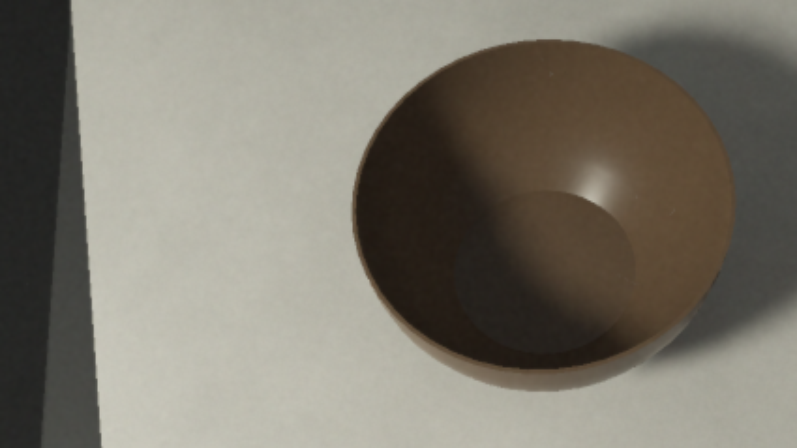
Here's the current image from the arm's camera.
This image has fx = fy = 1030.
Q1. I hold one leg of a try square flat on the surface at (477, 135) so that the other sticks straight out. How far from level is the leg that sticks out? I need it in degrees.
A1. 31 degrees

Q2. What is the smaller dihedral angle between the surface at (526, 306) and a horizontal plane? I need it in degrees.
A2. 0 degrees

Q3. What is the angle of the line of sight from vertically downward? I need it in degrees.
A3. 30 degrees

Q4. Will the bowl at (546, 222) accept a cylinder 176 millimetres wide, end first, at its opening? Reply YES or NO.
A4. NO

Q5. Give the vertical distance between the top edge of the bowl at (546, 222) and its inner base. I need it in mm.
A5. 46 millimetres

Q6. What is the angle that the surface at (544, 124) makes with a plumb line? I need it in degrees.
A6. 32 degrees

